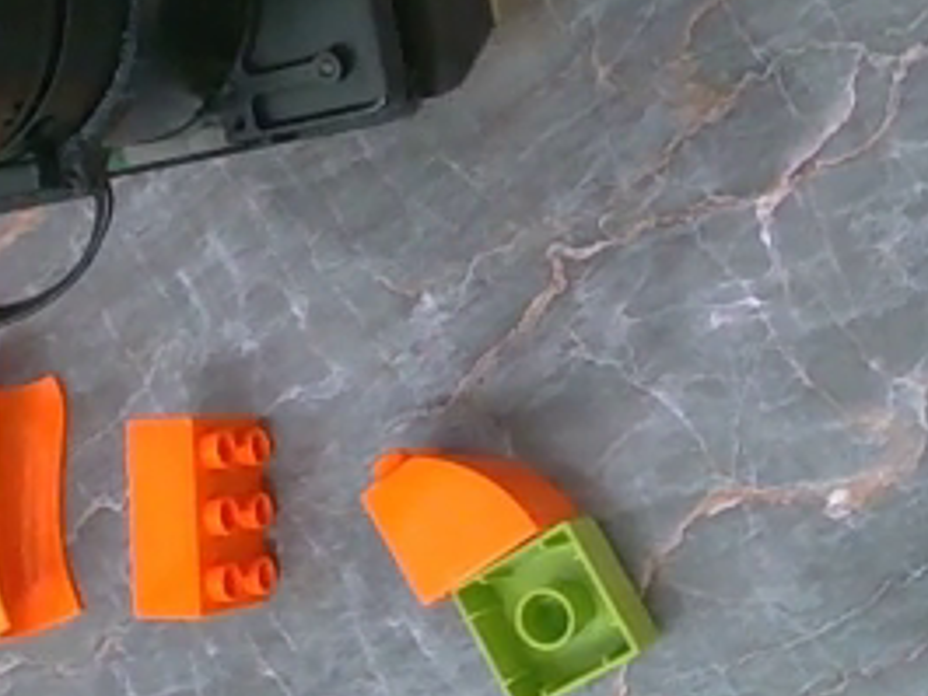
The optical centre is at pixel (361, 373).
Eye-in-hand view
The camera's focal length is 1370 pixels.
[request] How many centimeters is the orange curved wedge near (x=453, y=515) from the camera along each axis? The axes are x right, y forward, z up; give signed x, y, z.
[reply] 2.0, 29.4, -3.1
